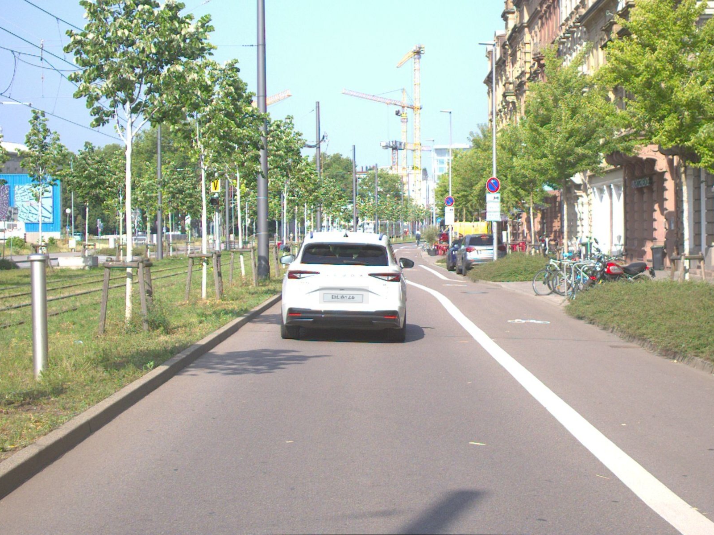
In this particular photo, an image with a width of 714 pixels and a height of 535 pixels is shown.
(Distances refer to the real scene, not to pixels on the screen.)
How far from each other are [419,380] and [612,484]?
6.66m

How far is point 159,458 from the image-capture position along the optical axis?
1027cm

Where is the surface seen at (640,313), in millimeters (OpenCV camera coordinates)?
(4865, 780, 26208)

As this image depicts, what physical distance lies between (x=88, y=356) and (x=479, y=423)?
6.45m

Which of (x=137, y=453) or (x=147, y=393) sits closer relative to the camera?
(x=137, y=453)

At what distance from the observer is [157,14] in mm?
21607

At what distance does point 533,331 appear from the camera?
24865 mm

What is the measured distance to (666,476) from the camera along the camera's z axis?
1002cm

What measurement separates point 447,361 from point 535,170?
141ft

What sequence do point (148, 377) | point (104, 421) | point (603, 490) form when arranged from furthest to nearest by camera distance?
point (148, 377) > point (104, 421) > point (603, 490)

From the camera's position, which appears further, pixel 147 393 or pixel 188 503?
pixel 147 393

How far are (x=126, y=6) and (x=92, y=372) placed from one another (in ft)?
25.1

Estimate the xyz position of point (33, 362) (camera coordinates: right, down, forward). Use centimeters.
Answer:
(-360, 105, 1708)

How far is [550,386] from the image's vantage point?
15928 mm

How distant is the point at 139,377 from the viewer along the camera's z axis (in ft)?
48.9

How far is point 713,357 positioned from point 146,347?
7.07m

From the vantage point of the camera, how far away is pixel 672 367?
61.5 ft

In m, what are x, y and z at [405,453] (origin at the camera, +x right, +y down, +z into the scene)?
(0.34, 1.31, 10.81)

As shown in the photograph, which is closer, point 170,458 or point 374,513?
point 374,513

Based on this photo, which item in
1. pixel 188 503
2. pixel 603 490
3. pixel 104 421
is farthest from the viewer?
pixel 104 421

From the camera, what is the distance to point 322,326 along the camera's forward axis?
2132 cm

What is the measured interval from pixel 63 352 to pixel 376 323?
15.5 feet

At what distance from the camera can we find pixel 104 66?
72.0 ft
